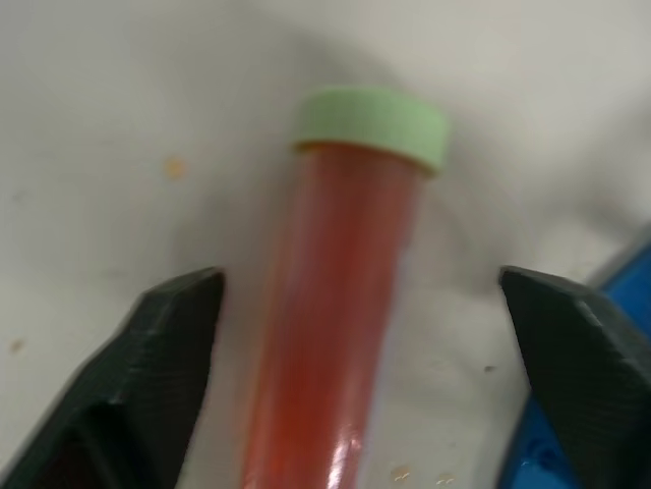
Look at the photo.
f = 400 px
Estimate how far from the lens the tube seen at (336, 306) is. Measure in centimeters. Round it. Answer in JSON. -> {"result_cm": 9}
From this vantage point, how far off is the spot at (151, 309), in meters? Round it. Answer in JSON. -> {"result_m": 0.07}
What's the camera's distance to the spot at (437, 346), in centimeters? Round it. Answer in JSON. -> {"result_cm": 11}
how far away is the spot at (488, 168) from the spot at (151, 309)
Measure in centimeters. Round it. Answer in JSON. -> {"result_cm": 9}
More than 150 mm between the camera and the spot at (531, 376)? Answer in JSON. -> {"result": false}
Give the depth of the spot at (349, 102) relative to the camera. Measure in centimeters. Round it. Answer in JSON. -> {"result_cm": 8}
